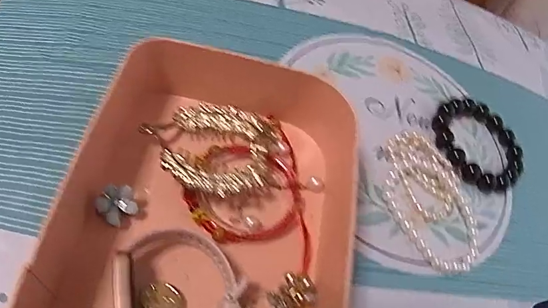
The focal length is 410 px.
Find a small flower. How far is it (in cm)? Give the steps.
Pixel: (118, 202)
Endpoints: (100, 215), (133, 191)
Size in pixels = √((133 − 100)² + (215 − 191)²) = 41 px
True size ≈ 2.1 cm
Depth = focal length × true size / size in pixels = 410 × 2.1 / 41 = 21.0 cm
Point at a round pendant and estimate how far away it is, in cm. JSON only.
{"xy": [162, 301], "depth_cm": 19.4}
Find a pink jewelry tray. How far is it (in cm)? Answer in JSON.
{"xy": [62, 293], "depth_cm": 18.3}
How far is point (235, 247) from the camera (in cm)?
21.2
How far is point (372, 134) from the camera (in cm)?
26.3
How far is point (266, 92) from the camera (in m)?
0.235
